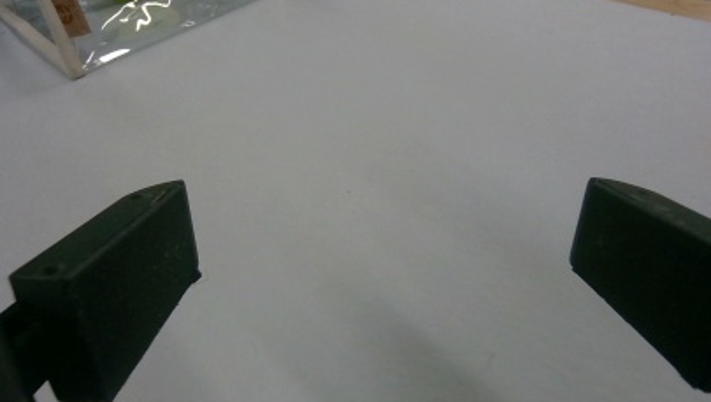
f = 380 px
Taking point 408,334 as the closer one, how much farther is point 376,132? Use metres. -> 0.082
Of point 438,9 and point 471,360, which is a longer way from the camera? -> point 438,9
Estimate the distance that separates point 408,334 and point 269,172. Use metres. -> 0.118
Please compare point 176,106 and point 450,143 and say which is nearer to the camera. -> point 450,143
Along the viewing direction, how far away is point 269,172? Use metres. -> 0.217
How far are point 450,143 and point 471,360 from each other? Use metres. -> 0.124
